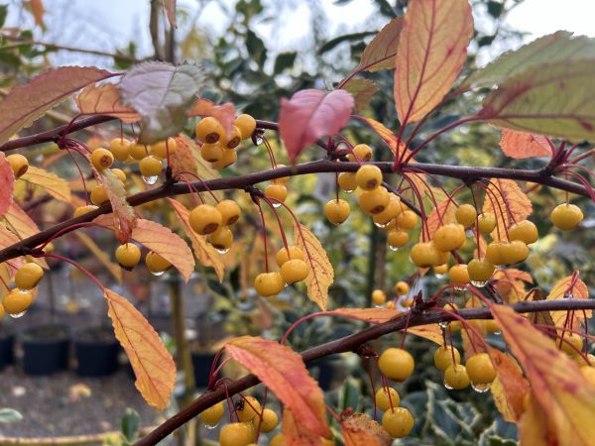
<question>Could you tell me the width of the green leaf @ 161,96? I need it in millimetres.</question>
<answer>32 millimetres</answer>
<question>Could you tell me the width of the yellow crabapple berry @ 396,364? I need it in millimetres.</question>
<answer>13 millimetres</answer>
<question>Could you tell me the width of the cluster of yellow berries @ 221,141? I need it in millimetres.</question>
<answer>28 millimetres</answer>
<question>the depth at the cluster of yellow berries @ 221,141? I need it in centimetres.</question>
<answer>36.3 centimetres</answer>
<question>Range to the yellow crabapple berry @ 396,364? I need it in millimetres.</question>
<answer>337 millimetres</answer>
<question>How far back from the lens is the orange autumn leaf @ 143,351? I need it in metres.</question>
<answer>0.370 metres</answer>
